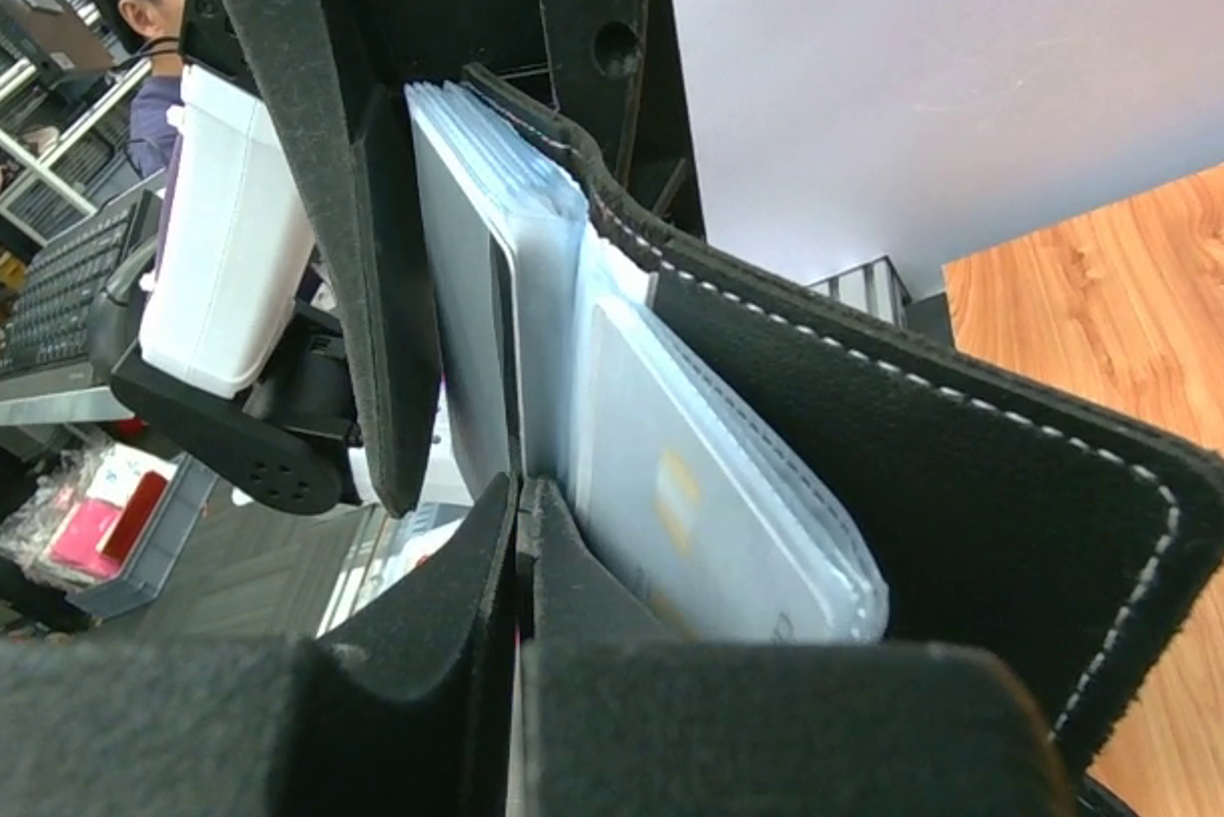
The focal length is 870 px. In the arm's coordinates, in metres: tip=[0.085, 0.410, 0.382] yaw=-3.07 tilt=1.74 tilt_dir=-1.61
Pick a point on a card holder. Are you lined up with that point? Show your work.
Card holder: pixel (1050, 518)
Spot straight below the gripper: (527, 495)
Error right in the picture: about 0.069 m
Error up in the picture: about -0.056 m
Picture right, in the arm's axes = (cos(yaw), sin(yaw)) = (cos(-3.07), sin(-3.07)) = (-0.997, -0.072)
Picture up, in the arm's axes = (-sin(yaw), cos(yaw)) = (0.072, -0.997)
Move = error right * picture right + error up * picture up = 0.069 * (-0.997, -0.072) + (-0.056) * (0.072, -0.997) = (-0.073, 0.051) m
Goal = tip + move = (0.085, 0.410) + (-0.073, 0.051) = (0.012, 0.461) m
Length of the move = sqrt((-0.073)^2 + 0.051^2) = 0.089 m
Lined up (within 0.02 m)? 0.089 >= 0.02, so no
